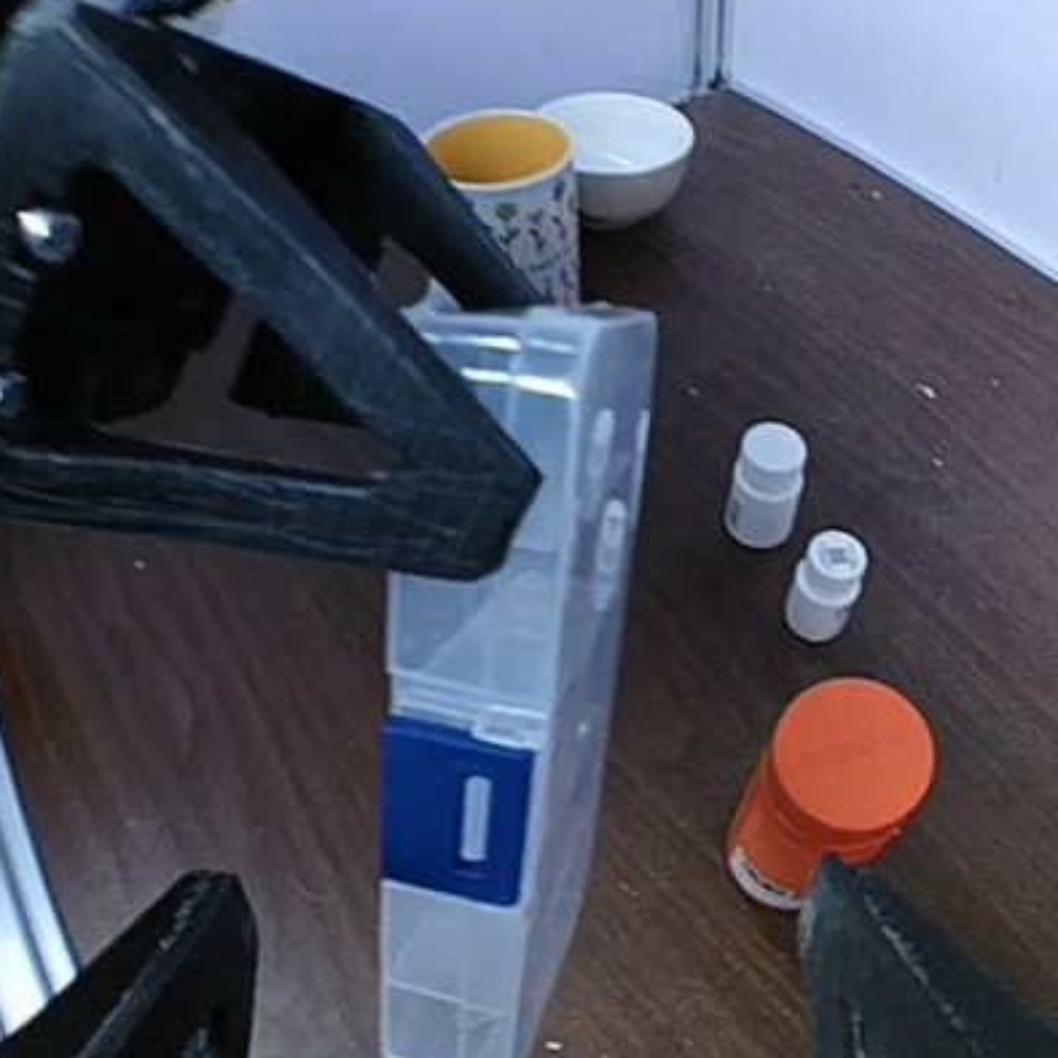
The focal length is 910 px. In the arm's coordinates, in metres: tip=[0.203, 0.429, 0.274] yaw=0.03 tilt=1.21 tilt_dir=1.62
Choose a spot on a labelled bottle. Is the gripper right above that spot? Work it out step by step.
Labelled bottle: pixel (763, 495)
Where the gripper would land: (542, 979)
Offset right in the image ≈ 0.098 m
Offset up in the image ≈ 0.241 m
Image right, in the arm's axes = (cos(yaw), sin(yaw)) = (cos(0.03), sin(0.03)) = (1.000, 0.030)
Image up, in the arm's axes = (-sin(yaw), cos(yaw)) = (-0.030, 1.000)
Move = offset right × image right + offset up × image up = 0.098 × (1.000, 0.030) + 0.241 × (-0.030, 1.000) = (0.091, 0.244) m
Goal = tip + move = (0.203, 0.429) + (0.091, 0.244) = (0.294, 0.673) m
Length of the move = √(0.091² + 0.244²) = 0.260 m
Lined up (within 0.02 m)? 0.260 ≥ 0.02, so no
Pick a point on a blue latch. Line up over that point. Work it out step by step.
Blue latch: pixel (455, 790)
Where the gripper would land: (542, 979)
Offset right in the image ≈ -0.009 m
Offset up in the image ≈ 0.019 m
Image right, in the arm's axes = (cos(yaw), sin(yaw)) = (cos(0.03), sin(0.03)) = (1.000, 0.030)
Image up, in the arm's axes = (-sin(yaw), cos(yaw)) = (-0.030, 1.000)
Move = offset right × image right + offset up × image up = -0.009 × (1.000, 0.030) + 0.019 × (-0.030, 1.000) = (-0.010, 0.019) m
Goal = tip + move = (0.203, 0.429) + (-0.010, 0.019) = (0.193, 0.448) m
Length of the move = √((-0.010)² + 0.019²) = 0.021 m
Lined up before moving (within 0.02 m)? 0.021 ≥ 0.02, so no
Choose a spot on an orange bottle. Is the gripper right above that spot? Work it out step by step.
Orange bottle: pixel (849, 763)
Where the gripper would land: (542, 979)
Offset right in the image ≈ 0.088 m
Offset up in the image ≈ 0.080 m
Image right, in the arm's axes = (cos(yaw), sin(yaw)) = (cos(0.03), sin(0.03)) = (1.000, 0.030)
Image up, in the arm's axes = (-sin(yaw), cos(yaw)) = (-0.030, 1.000)
Move = offset right × image right + offset up × image up = 0.088 × (1.000, 0.030) + 0.080 × (-0.030, 1.000) = (0.086, 0.083) m
Goal = tip + move = (0.203, 0.429) + (0.086, 0.083) = (0.289, 0.512) m
Length of the move = √(0.086² + 0.083²) = 0.120 m
Lined up (within 0.02 m)? 0.120 ≥ 0.02, so no
